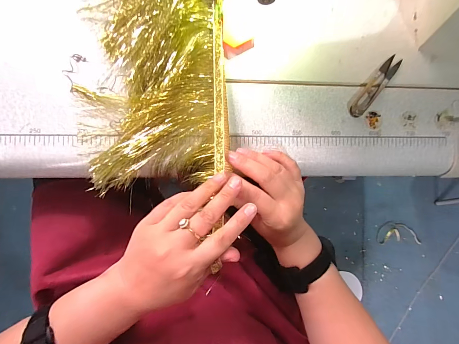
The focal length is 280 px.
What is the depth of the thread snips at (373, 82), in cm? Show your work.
Endpoints: (395, 55), (349, 112)
True span: about 9.5 cm
Apparent span = sqrt((395 - 349)^2 + (112 - 55)^2) = 73 px
Depth = focal length * true span / apparent span = 280 * 9.5 / 73 = 36.4 cm
